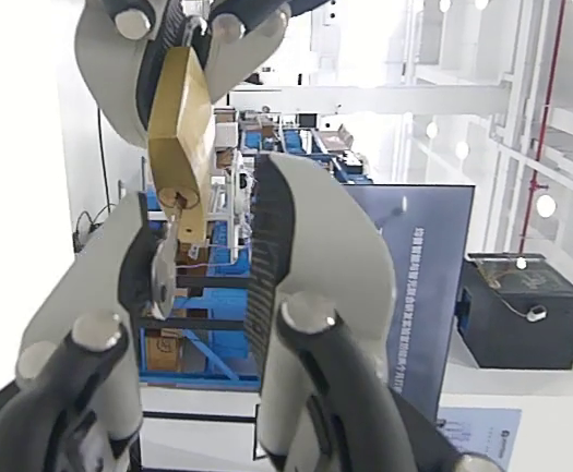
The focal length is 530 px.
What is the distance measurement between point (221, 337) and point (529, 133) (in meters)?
4.771

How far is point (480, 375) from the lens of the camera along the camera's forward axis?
3079 mm

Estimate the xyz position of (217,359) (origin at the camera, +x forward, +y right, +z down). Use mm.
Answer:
(2977, -371, 689)

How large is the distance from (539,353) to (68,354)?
340.1 cm

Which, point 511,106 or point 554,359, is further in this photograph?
point 511,106

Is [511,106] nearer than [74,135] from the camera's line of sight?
No

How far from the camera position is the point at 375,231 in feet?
0.362

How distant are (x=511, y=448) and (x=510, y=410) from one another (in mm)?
285

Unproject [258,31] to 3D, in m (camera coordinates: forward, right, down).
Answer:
(0.128, -0.006, -0.052)

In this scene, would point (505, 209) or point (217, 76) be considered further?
point (505, 209)

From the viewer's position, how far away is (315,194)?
0.375 feet

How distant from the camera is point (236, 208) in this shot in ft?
10.049

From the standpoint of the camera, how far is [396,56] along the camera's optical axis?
717.1 cm

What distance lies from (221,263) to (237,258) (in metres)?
0.103

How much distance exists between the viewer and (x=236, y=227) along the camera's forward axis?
304.9cm

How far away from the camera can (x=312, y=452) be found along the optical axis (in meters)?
0.081

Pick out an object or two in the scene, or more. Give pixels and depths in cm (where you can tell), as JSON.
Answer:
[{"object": "padlock", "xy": [176, 123], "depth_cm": 11.5}, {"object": "small silver key", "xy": [162, 270]}]

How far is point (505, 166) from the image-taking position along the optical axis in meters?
6.510
